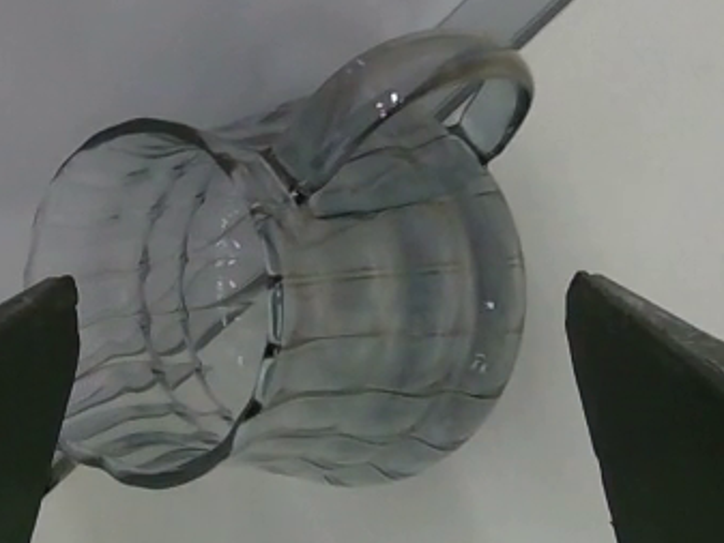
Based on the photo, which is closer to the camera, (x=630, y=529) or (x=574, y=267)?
(x=630, y=529)

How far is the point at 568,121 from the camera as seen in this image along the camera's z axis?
0.209m

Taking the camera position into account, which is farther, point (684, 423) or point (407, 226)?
point (407, 226)

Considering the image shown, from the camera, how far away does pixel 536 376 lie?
0.217 metres

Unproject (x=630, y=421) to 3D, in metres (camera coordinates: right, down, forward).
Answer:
(0.038, 0.021, 0.123)

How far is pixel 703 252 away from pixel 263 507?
0.496 ft

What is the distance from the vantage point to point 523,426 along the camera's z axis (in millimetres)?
220

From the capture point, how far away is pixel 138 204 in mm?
213

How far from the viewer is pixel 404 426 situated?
20.6 centimetres

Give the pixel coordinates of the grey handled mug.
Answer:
(379, 282)

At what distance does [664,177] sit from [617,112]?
0.063 ft

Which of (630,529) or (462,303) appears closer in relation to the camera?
(630,529)

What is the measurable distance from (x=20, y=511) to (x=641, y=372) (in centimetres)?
9.0

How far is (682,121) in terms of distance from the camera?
19.5cm

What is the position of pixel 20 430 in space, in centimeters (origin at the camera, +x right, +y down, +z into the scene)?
(-4.9, 2.3, 12.2)

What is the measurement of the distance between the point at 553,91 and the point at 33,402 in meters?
0.145

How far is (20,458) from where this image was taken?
0.122 metres

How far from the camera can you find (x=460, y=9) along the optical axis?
22.3cm
